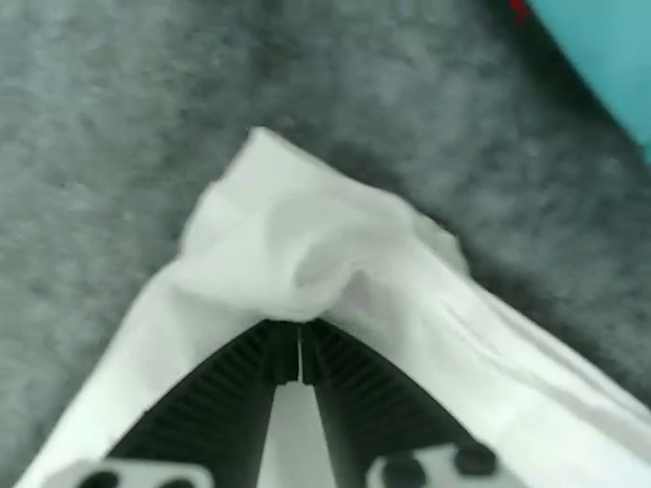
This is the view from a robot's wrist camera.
Identify the one closer to the camera: point x=119, y=104 or the white folded cotton shirt at pixel x=305, y=244. Answer: the white folded cotton shirt at pixel x=305, y=244
From point x=511, y=198, how far is point x=184, y=440? Answer: 102 mm
How far from the camera would you say point x=511, y=198 is? Answer: 129 mm
Which one is more distant from the lens: point x=184, y=440 or point x=248, y=195? Answer: point x=248, y=195
